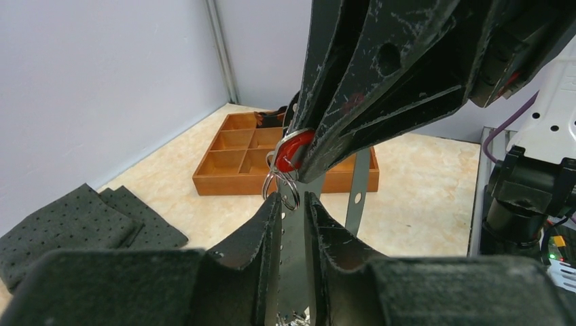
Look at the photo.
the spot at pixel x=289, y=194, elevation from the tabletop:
0.28 meters.
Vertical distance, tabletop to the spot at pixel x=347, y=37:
0.35 meters.
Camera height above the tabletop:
0.37 meters.
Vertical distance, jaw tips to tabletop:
0.27 meters.
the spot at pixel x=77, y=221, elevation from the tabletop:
0.05 meters.
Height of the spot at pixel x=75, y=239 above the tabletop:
0.05 meters.
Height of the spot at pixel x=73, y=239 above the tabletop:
0.05 meters.
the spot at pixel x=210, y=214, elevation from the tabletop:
0.00 meters.
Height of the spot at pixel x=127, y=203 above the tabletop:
0.02 meters.
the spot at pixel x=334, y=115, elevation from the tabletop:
0.32 meters.
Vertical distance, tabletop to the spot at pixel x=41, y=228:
0.06 meters.
